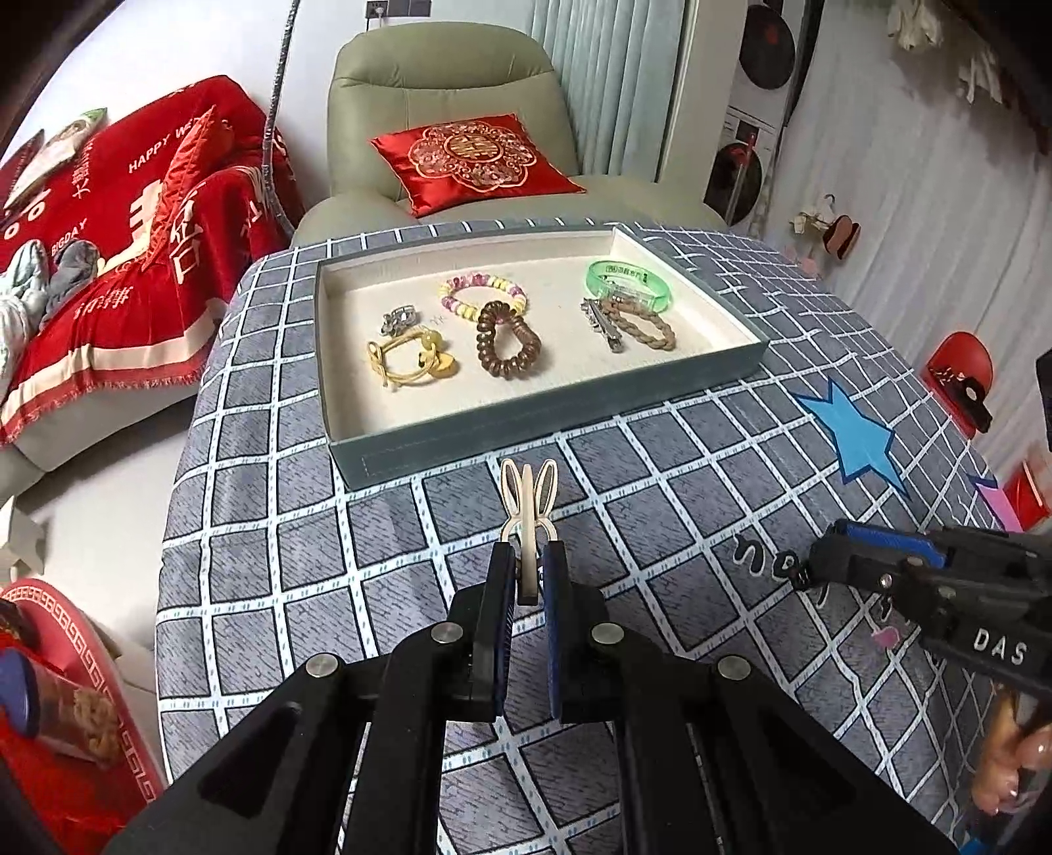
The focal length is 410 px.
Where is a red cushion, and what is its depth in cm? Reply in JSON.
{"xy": [447, 164], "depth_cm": 73.5}
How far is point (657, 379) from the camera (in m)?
0.221
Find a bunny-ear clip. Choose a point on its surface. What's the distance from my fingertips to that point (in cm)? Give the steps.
Where the fingertips would meet: pixel (530, 555), depth ≈ 13.1 cm
Bunny-ear clip: pixel (527, 503), depth ≈ 13.8 cm
Ahead = object depth − fingertip depth = 13.8 − 13.1 = 0.7 cm
Right of the fingertips ≈ -0.1 cm
Down from the fingertips ≈ -1.6 cm
Total distance = √(ahead² + right² + down²) = √(0.7² + (-0.1)² + (-1.6)²) = 1.7 cm
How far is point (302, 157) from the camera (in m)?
1.003
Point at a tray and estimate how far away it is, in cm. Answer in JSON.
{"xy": [385, 435], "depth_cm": 16.4}
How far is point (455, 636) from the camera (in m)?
0.079
